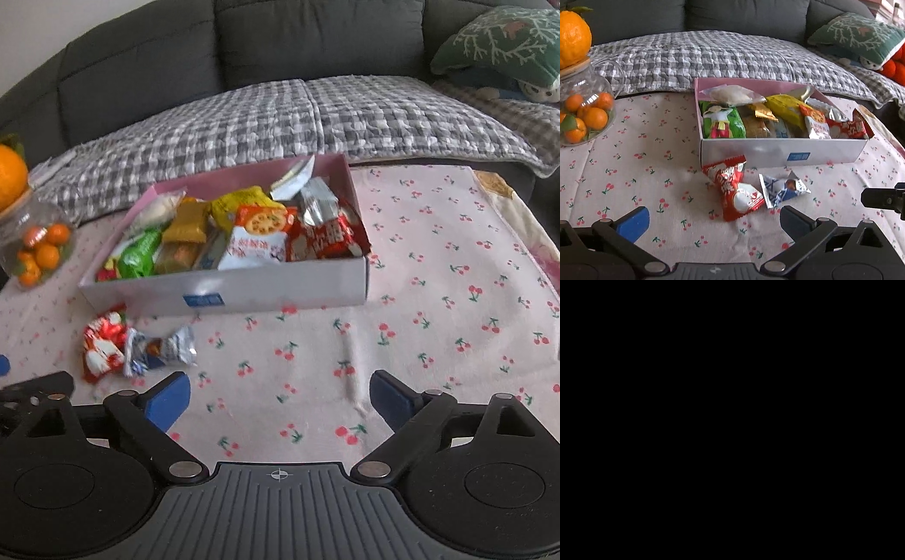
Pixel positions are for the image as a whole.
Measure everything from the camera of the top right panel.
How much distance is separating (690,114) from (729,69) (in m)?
0.137

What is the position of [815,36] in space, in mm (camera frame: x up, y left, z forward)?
(498, -400, 811)

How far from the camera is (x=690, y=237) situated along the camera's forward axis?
17.3cm

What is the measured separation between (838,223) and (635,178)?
246 millimetres

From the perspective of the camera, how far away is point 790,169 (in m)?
0.254

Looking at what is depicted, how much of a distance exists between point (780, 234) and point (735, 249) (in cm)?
4.8

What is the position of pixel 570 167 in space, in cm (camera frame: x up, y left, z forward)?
(-3.4, 23.1, 22.0)

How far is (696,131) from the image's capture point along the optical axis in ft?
1.013

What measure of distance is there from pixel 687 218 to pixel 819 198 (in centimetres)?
15.5

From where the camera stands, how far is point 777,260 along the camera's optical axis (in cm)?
6.1

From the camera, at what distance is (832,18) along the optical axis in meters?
0.843

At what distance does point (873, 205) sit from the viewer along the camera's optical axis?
0.480 ft

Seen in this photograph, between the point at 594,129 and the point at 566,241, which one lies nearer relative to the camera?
the point at 566,241

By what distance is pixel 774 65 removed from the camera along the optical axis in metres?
0.439

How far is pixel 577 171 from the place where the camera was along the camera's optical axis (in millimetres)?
217

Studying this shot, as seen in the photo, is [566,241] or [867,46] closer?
[566,241]

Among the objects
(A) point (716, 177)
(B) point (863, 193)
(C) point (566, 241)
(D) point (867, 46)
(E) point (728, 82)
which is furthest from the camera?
(D) point (867, 46)
